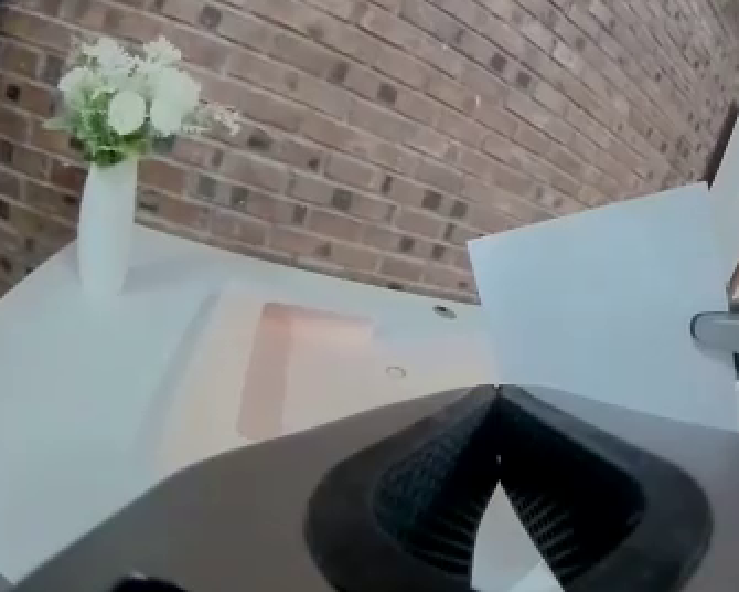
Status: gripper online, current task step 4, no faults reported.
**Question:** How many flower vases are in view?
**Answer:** There is one flower vase in view.

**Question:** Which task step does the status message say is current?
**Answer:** The status message says the current task step is 4.

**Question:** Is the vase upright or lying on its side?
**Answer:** Upright

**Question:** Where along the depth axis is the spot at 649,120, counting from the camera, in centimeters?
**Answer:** 70.0cm

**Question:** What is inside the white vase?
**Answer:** White flowers with green leaves are in the white vase.

